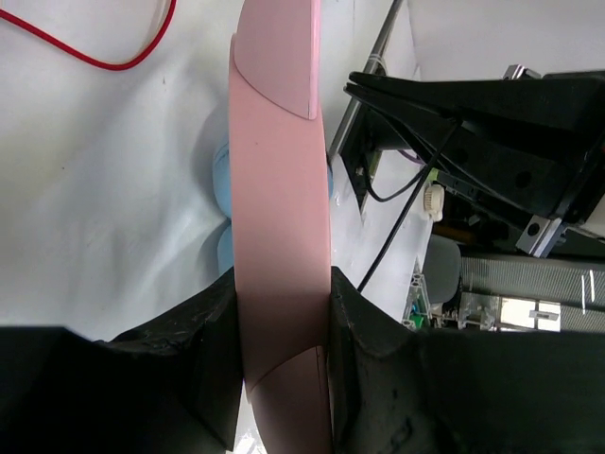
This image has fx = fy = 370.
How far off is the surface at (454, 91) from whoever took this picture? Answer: 6.9 inches
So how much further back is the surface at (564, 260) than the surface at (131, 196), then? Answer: 140.3 inches
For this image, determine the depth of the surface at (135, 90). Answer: 8.0 inches
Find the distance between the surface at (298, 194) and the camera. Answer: 4.3 inches
